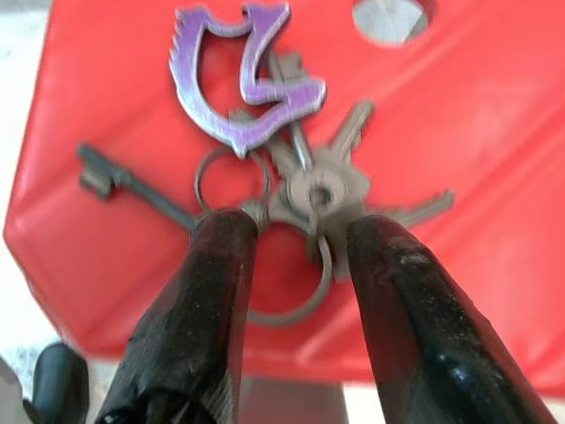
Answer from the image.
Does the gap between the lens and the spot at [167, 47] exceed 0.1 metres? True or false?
True
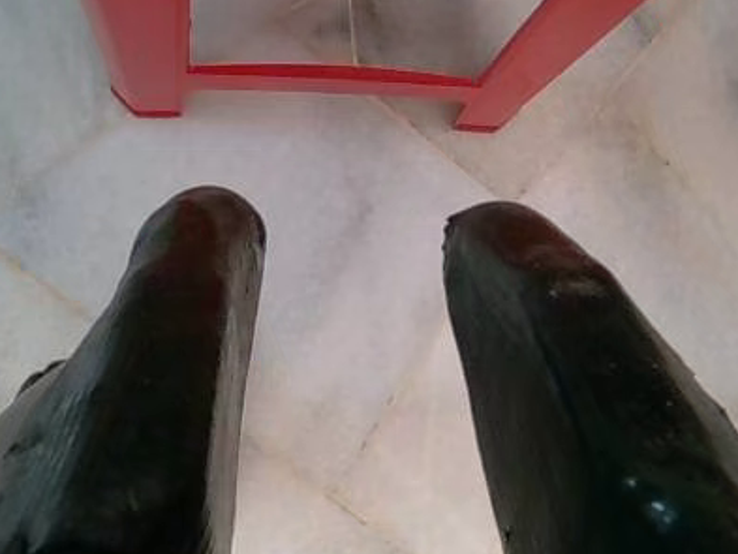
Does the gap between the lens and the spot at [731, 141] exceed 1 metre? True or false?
False
